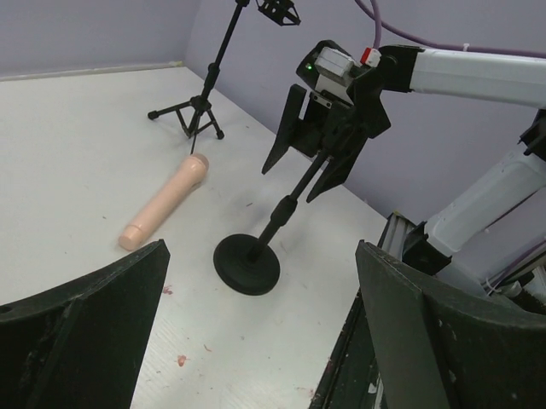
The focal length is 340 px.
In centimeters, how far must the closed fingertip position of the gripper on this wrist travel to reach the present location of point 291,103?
33.4

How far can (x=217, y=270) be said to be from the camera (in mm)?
493

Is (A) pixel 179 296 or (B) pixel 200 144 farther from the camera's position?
(B) pixel 200 144

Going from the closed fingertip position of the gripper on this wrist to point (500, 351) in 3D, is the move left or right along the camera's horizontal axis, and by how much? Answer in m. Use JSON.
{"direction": "right", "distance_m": 0.043}

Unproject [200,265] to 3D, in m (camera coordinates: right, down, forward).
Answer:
(-0.110, 0.083, 0.490)

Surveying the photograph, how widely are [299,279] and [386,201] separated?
0.45 meters

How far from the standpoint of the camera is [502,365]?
5.5 cm

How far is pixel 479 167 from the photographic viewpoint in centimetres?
76.8

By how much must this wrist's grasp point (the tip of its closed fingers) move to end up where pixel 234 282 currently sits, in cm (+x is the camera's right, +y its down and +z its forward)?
(-5.3, 8.9, 33.6)

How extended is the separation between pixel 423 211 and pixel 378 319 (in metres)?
0.83

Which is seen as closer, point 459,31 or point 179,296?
point 179,296

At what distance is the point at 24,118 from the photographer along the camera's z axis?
20.95 inches

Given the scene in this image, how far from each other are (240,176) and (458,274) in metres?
0.59

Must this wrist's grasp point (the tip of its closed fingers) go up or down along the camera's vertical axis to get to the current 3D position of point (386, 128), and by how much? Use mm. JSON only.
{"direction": "up", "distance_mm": 112}

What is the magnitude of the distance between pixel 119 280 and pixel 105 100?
677mm

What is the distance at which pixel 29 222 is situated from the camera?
414 millimetres

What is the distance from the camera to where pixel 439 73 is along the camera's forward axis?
42.6 centimetres

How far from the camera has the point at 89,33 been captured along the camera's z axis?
26.54 inches

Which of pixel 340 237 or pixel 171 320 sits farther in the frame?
pixel 340 237

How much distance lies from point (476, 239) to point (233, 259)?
637 mm

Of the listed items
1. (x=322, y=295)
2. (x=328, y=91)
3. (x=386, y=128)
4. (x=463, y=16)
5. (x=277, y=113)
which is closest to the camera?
(x=386, y=128)

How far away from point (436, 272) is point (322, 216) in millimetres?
256

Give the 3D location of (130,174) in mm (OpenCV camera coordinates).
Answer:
(-240, -57, 554)

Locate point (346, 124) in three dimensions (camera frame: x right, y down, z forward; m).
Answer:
(0.082, -0.097, 0.385)

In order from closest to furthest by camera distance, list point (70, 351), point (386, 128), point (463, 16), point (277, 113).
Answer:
point (70, 351)
point (386, 128)
point (463, 16)
point (277, 113)

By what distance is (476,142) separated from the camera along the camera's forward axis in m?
0.75

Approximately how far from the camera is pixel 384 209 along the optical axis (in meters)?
0.91
